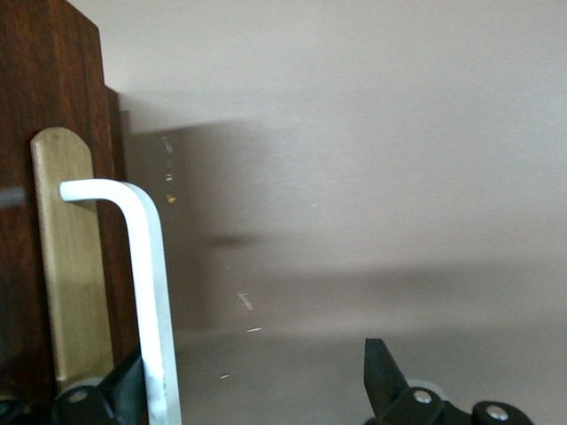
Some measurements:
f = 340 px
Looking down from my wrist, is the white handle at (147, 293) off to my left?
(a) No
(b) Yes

b

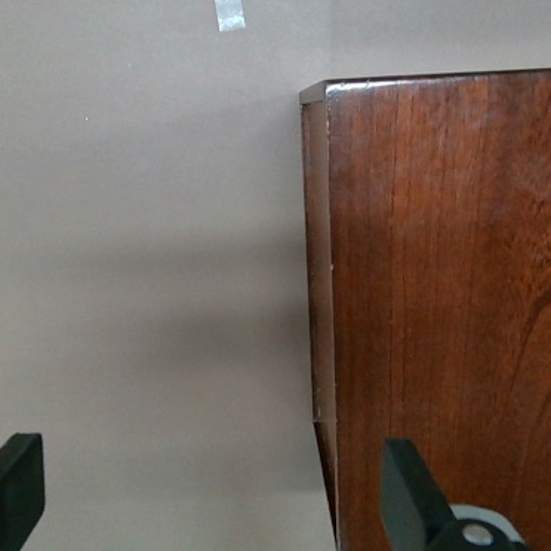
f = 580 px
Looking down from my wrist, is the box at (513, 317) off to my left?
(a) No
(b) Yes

a

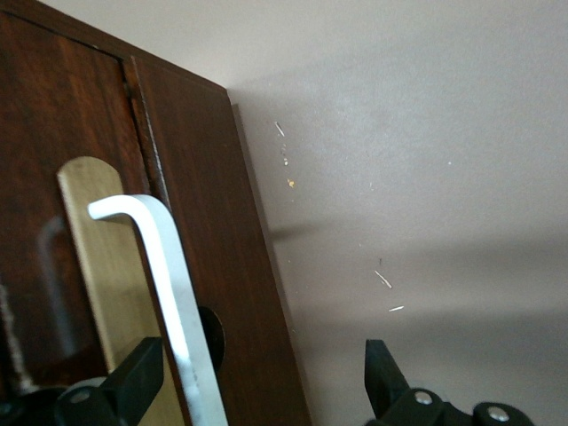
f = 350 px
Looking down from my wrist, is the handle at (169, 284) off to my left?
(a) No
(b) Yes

b

